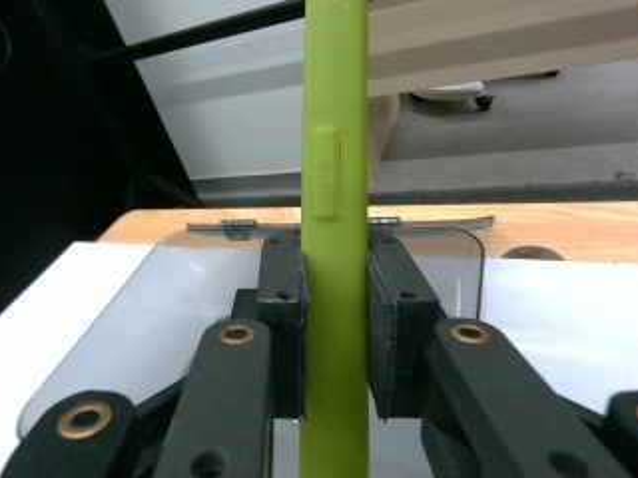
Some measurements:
Out of the point at (535, 331) and the point at (361, 361), which one is the farther away?
The point at (535, 331).
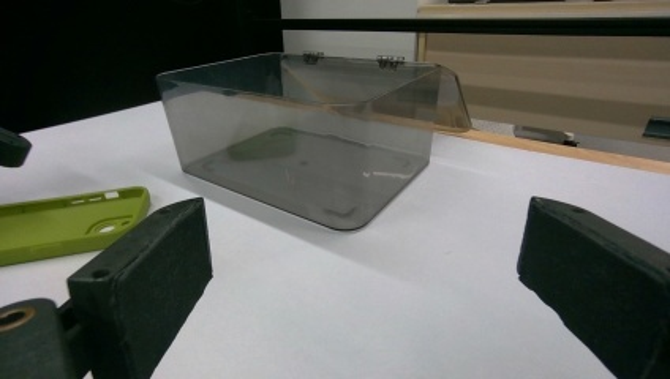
Out of the point at (135, 70) and the point at (583, 283), which one is the farther away?
The point at (135, 70).
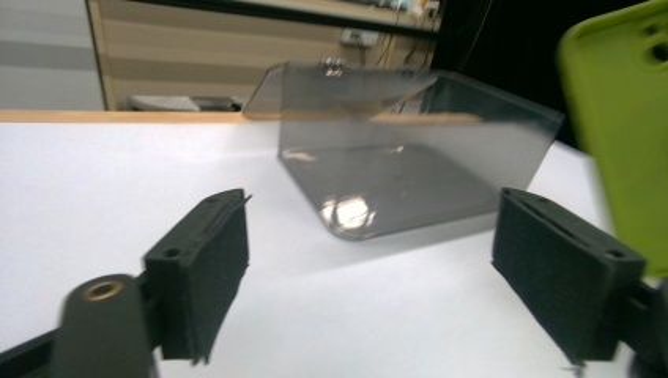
Out of the point at (166, 40) and the point at (445, 107), which one is the farther away?
The point at (166, 40).
